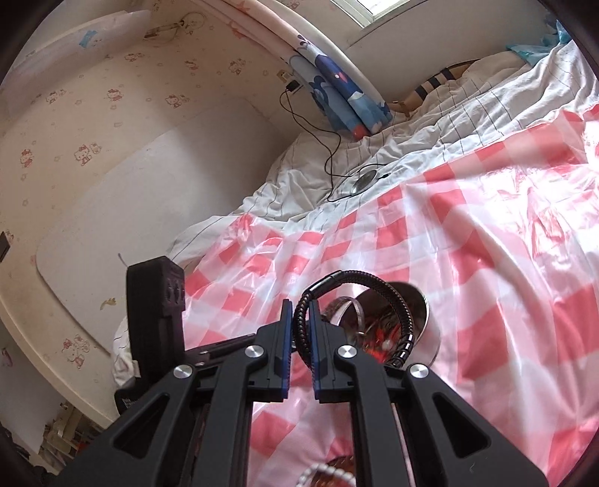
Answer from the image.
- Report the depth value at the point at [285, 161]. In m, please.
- 0.878 meters
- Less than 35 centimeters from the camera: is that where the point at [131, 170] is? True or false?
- false
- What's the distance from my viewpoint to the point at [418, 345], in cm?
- 15.5 centimeters
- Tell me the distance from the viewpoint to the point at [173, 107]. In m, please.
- 0.835 meters
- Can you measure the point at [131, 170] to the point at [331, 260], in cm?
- 84.1 centimeters
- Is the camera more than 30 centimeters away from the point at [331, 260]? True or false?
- true
